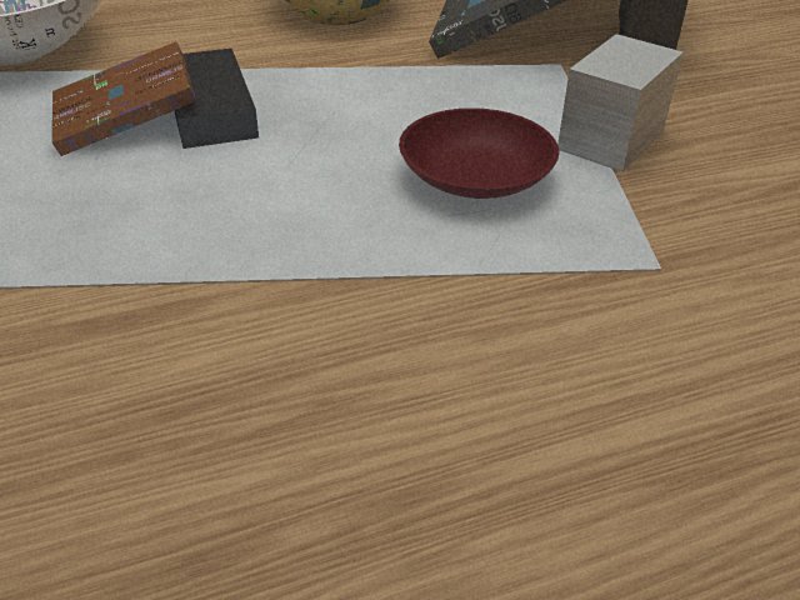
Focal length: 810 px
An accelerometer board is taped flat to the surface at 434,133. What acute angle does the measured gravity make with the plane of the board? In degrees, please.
42
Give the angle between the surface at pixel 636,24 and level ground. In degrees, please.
90
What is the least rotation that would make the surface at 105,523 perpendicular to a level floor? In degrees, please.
90
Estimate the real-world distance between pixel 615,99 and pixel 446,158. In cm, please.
10
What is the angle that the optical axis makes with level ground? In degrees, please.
41
